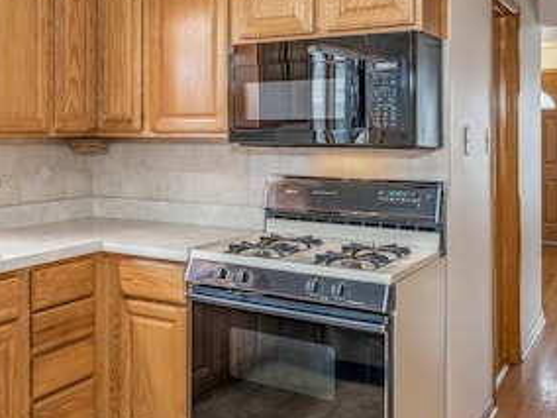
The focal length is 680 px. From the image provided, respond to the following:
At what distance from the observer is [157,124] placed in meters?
3.04

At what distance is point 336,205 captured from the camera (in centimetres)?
284

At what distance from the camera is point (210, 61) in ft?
9.44

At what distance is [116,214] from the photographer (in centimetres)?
350

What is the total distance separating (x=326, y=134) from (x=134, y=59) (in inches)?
41.5

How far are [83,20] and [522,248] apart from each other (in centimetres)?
292

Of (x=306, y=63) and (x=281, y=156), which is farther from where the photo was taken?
(x=281, y=156)

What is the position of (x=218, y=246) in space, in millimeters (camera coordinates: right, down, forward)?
(-236, 138, 2629)

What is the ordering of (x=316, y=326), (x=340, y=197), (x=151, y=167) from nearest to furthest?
(x=316, y=326)
(x=340, y=197)
(x=151, y=167)

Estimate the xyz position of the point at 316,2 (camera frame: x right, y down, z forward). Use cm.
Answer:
(15, -80, 261)

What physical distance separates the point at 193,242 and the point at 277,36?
0.90 metres

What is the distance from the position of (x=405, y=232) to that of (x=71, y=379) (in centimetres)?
142

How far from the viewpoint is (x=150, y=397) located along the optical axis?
2.75 metres

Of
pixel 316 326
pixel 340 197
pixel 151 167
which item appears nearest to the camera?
pixel 316 326

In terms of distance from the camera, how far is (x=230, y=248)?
2578mm

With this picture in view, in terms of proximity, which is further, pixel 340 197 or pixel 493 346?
pixel 493 346

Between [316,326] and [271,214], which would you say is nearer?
[316,326]

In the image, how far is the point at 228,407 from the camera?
251cm

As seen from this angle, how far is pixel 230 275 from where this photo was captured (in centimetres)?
244

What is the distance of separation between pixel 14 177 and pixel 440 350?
78.4 inches

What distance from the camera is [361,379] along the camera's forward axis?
225 cm

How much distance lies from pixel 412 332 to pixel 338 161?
824mm

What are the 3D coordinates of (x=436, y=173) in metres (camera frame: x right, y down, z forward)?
(0.59, -0.14, 2.69)
